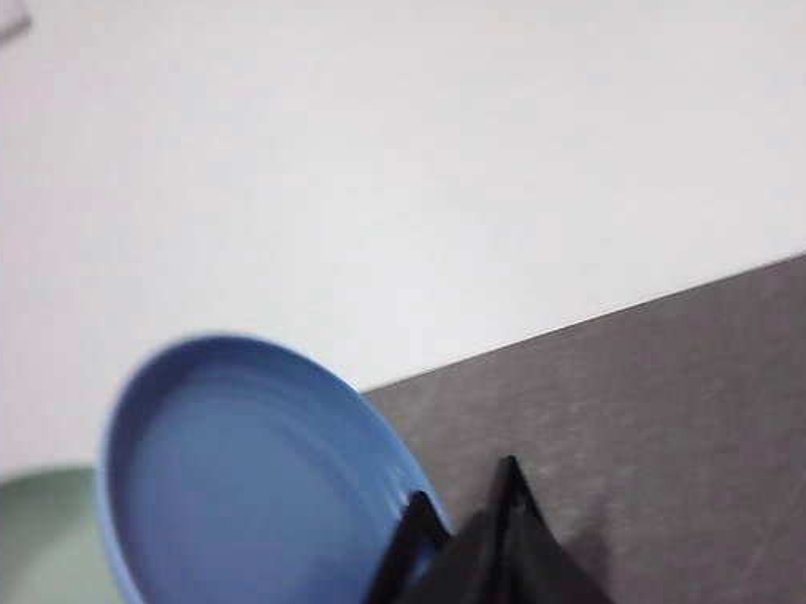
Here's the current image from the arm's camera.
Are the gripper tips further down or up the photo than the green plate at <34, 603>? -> The gripper tips are further up in the photo.
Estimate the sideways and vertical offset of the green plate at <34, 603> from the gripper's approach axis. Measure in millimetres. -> You'd move 241mm to the left and 179mm down.
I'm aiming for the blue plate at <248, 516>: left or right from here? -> Left, I think.
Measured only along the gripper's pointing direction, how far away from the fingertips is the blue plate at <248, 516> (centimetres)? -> About 18cm, forward only.
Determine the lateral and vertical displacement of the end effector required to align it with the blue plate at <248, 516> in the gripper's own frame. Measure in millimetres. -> Move the gripper 116mm to the left and 114mm down.
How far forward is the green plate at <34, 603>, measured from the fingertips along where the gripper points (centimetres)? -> Around 20cm forward.
